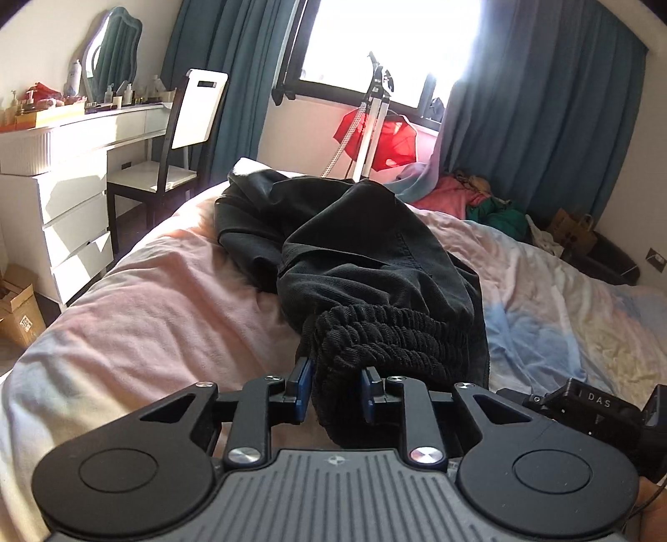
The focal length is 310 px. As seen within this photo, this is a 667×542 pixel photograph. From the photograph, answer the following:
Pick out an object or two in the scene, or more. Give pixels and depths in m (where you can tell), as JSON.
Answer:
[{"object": "bed", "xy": [146, 300], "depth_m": 0.312}, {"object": "black trousers", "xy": [354, 250]}]

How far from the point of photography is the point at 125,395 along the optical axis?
21.6cm

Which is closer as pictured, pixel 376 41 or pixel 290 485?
pixel 290 485

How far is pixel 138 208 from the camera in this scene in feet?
5.85

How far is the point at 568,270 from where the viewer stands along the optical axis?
852mm

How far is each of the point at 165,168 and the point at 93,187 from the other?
34.8 cm

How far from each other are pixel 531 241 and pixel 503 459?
67.83 inches

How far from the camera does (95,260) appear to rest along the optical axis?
41.14 inches

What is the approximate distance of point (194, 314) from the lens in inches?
12.62

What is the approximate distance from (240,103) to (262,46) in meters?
0.39

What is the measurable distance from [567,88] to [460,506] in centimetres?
220.7

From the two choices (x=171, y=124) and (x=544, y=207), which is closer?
(x=171, y=124)

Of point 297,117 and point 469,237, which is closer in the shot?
point 469,237

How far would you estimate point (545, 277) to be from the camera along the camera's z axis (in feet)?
2.44

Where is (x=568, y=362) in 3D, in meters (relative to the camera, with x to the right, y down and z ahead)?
(0.440, 0.139, 0.455)

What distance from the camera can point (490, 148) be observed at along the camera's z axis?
1519 millimetres

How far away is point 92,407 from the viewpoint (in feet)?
0.63

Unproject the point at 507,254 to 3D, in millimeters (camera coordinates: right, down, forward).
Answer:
(467, -94, 752)
